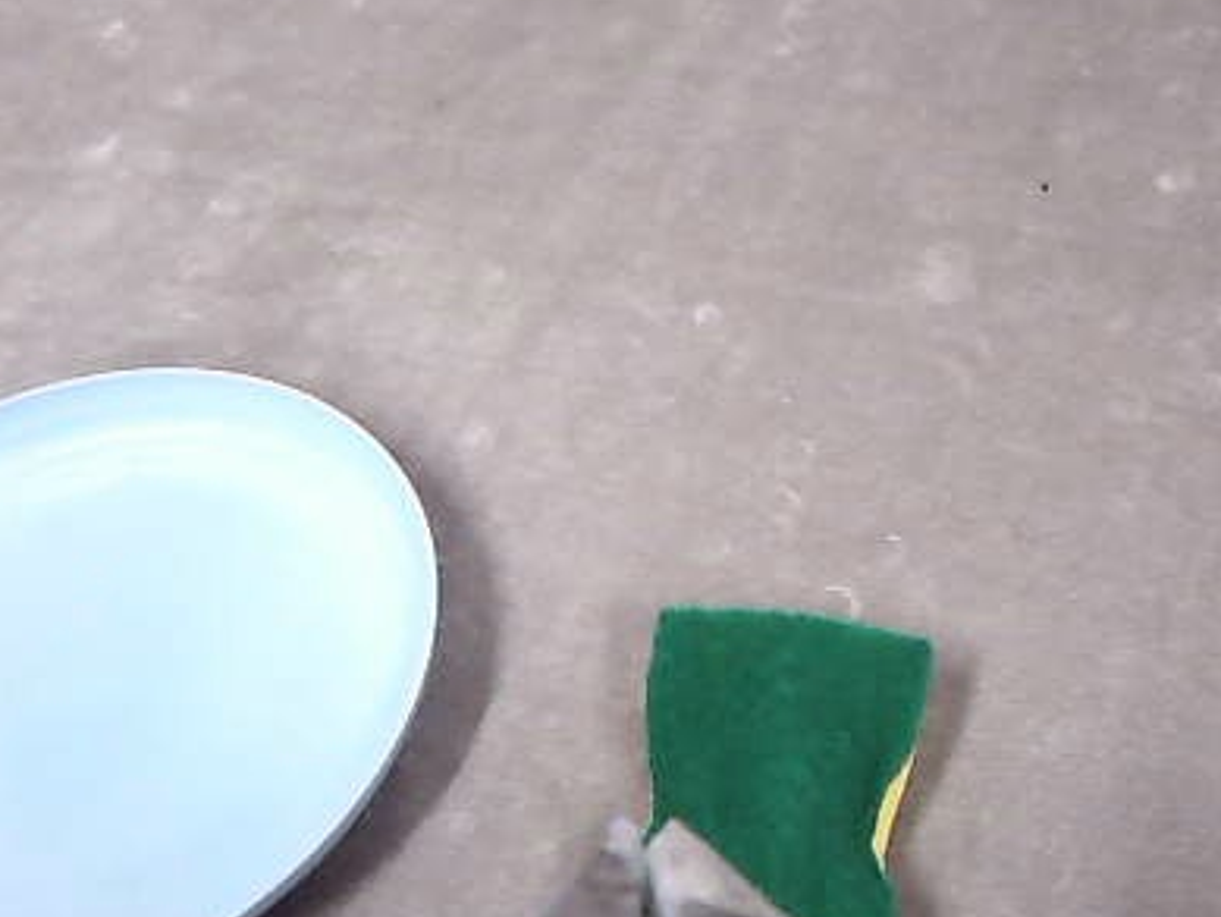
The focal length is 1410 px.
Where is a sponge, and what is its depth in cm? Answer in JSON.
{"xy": [783, 714], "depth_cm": 32.1}
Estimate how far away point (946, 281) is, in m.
0.45
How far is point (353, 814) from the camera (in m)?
0.34
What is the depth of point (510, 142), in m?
0.51
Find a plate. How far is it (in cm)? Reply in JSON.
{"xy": [70, 683], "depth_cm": 38.3}
